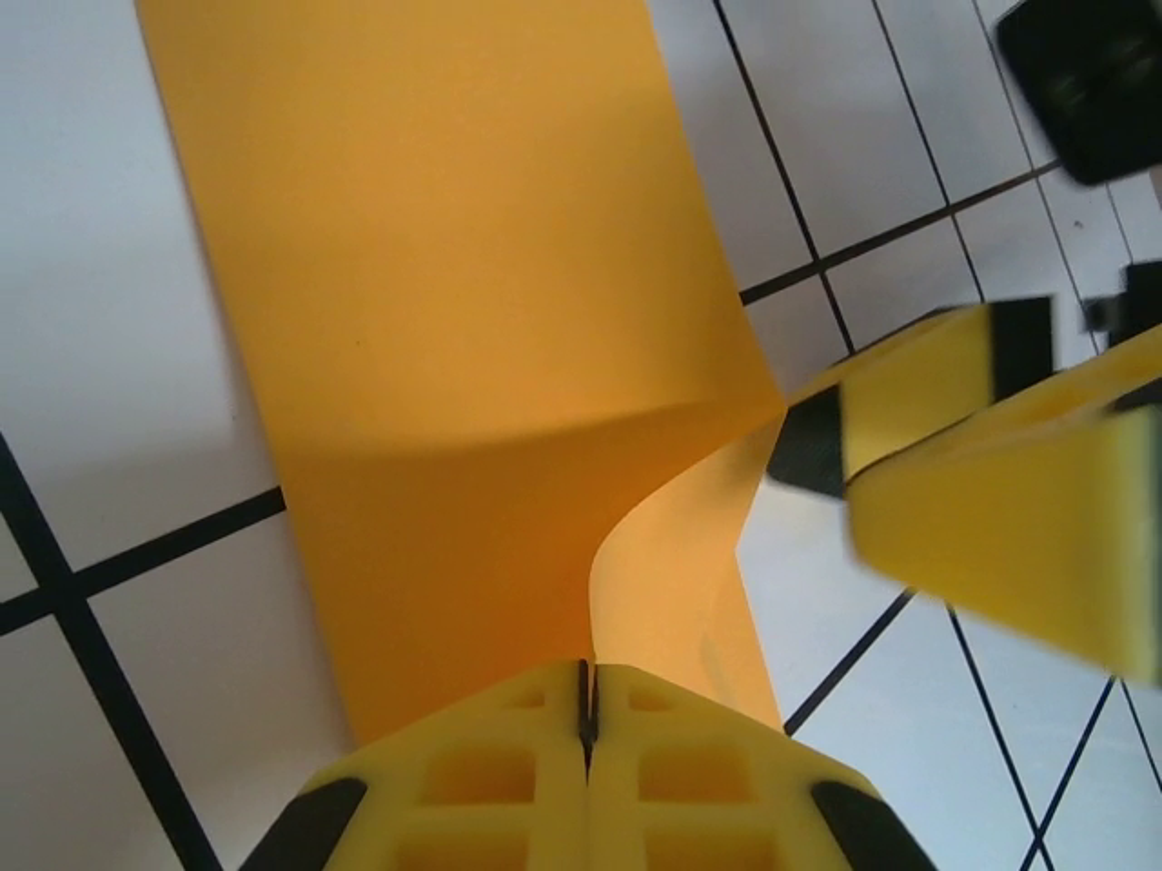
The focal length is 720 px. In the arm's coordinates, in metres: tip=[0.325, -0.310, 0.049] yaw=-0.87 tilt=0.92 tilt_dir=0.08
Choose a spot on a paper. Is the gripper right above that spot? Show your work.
Paper: at (454, 327)
Where the gripper would land: (445, 679)
Offset right in the image ~ -0.003 m
Offset up in the image ~ 0.065 m
Image right, in the arm's axes = (cos(yaw), sin(yaw)) = (cos(-0.87), sin(-0.87)) = (0.645, -0.764)
Image up, in the arm's axes = (-sin(yaw), cos(yaw)) = (0.764, 0.645)
Move = offset right * image right + offset up * image up = -0.003 * (0.645, -0.764) + 0.065 * (0.764, 0.645) = (0.048, 0.044) m
Goal = tip + move = (0.325, -0.310) + (0.048, 0.044) = (0.373, -0.266) m
Length of the move = sqrt(0.048**2 + 0.044**2) = 0.065 m
Lined up (within 0.02 m)? 0.065 >= 0.02, so no
